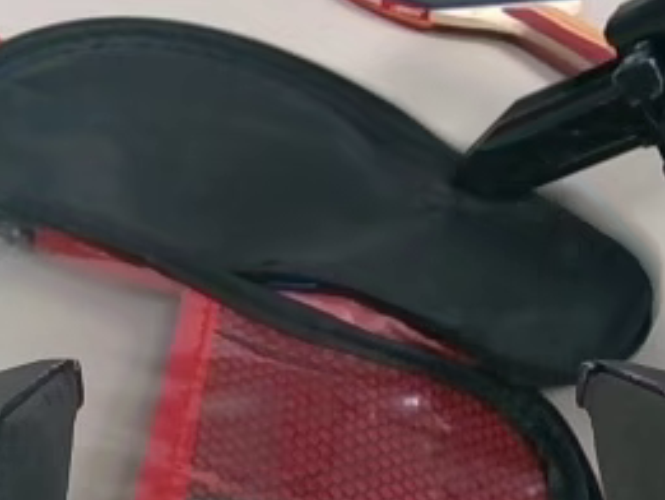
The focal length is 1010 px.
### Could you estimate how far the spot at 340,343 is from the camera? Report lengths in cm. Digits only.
31.8

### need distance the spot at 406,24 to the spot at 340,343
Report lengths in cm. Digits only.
30.6

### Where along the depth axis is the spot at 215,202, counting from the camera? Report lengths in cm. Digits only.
38.2

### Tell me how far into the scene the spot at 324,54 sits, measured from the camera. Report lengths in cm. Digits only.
52.7

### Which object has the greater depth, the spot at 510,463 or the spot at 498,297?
spot at 498,297

